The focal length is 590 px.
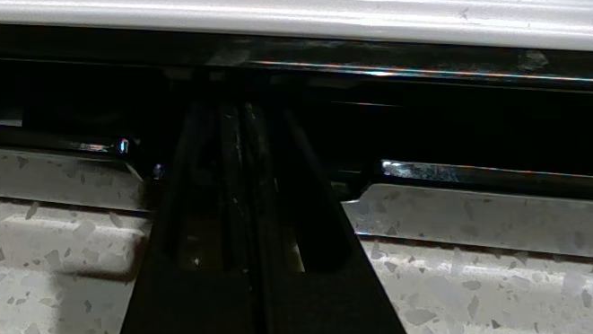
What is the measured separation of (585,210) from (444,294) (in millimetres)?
52

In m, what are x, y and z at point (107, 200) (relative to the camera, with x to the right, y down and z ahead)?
(-0.045, 0.008, 0.135)

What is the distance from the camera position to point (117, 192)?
0.416ft

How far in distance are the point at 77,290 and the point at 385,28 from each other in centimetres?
10.3

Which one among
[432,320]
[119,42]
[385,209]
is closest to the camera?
[119,42]

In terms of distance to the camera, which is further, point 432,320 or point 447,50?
point 432,320

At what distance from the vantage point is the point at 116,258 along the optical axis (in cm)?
15.3

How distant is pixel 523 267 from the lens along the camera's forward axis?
0.160m

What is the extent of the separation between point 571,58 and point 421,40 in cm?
2.3

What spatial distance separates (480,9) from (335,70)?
2.8 centimetres

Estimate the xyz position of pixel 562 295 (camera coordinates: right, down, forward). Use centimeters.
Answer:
(6.3, 3.1, 15.9)

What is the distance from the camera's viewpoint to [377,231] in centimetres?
14.1

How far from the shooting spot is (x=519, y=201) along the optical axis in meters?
0.110

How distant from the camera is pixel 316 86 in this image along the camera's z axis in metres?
0.104

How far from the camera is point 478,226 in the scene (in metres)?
0.129

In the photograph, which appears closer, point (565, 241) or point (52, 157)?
point (52, 157)

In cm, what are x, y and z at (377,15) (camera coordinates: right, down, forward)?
(1.4, -2.6, 10.4)

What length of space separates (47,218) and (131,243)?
0.025 meters

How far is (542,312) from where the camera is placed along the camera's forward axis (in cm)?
15.7

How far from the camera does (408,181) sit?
108mm

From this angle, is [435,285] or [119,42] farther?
[435,285]

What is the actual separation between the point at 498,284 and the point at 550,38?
0.242 ft

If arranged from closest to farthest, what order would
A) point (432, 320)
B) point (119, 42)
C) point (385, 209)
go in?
point (119, 42)
point (385, 209)
point (432, 320)
